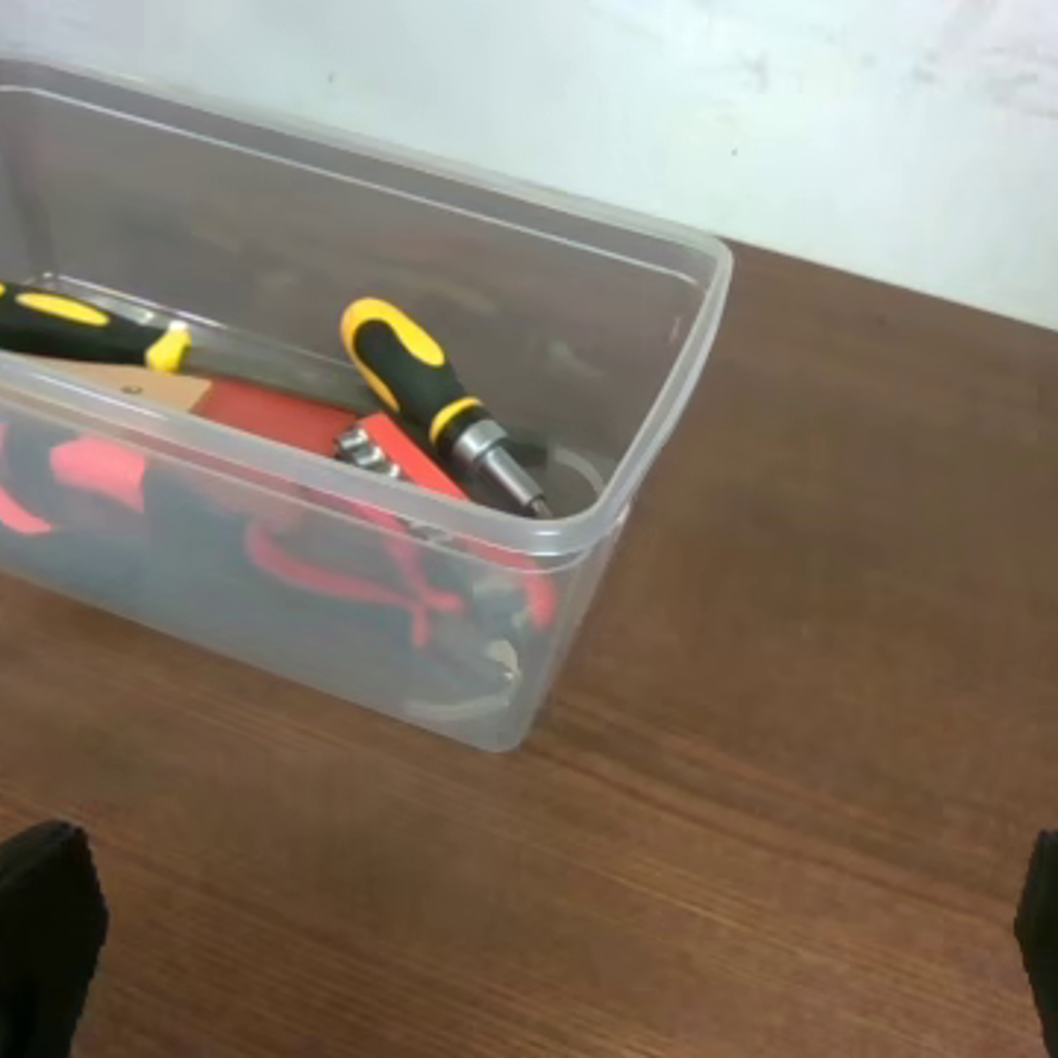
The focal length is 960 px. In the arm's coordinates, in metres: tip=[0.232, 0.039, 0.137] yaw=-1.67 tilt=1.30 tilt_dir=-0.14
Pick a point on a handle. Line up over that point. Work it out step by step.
Handle: at (16, 318)
Going straight down, the gripper lands: below the picture
Gap right in the picture ≈ -0.199 m
Gap up in the picture ≈ 0.285 m
Picture right, in the arm's axes = (cos(yaw), sin(yaw)) = (cos(-1.67), sin(-1.67)) = (-0.099, -0.995)
Picture up, in the arm's axes = (-sin(yaw), cos(yaw)) = (0.995, -0.099)
Move = gap right × picture right + gap up × picture up = -0.199 × (-0.099, -0.995) + 0.285 × (0.995, -0.099) = (0.303, 0.170) m
New position = tip + move = (0.232, 0.039) + (0.303, 0.170) = (0.535, 0.209) m
Length of the move = √(0.303² + 0.170²) = 0.347 m
Already lined up (within 0.02 m)? 0.347 ≥ 0.02, so no
